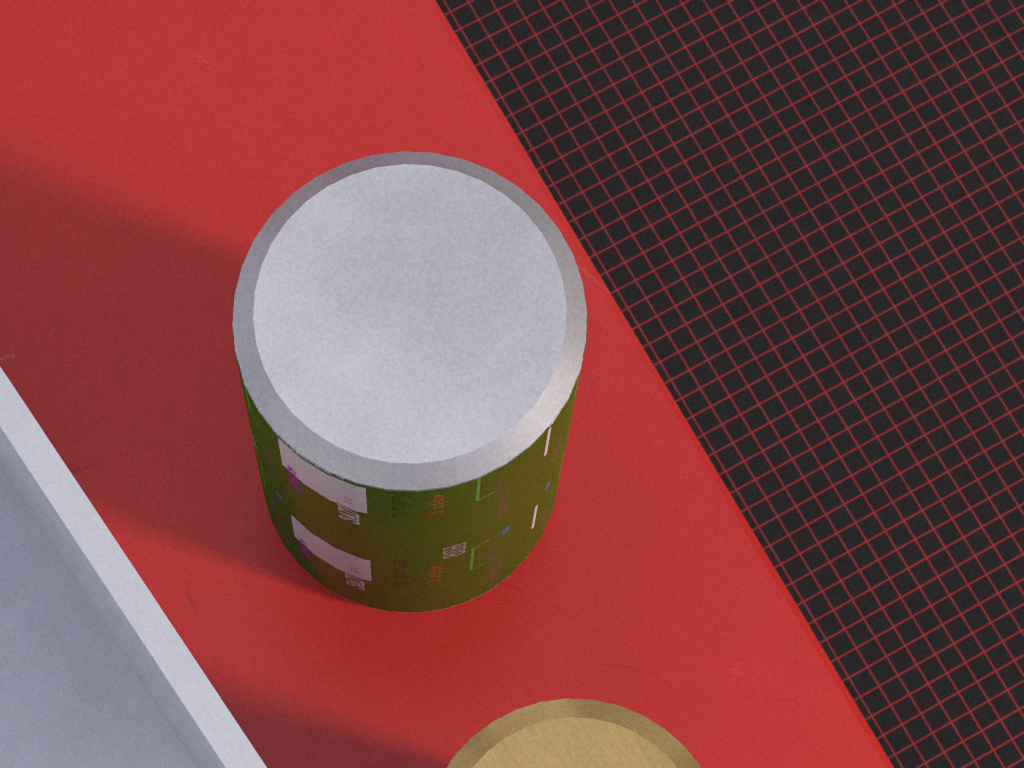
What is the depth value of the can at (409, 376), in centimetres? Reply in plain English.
It's about 54.4 centimeters away.
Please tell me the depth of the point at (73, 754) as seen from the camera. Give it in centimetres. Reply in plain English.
Somewhere near 64.3 centimeters.
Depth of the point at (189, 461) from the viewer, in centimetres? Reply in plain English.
I'd say 66.4 centimeters.
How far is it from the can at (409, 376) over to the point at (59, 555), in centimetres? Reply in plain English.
Straight line: 12.9 centimeters.
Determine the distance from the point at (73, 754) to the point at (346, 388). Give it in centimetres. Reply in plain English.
Estimated: 14.3 centimeters.
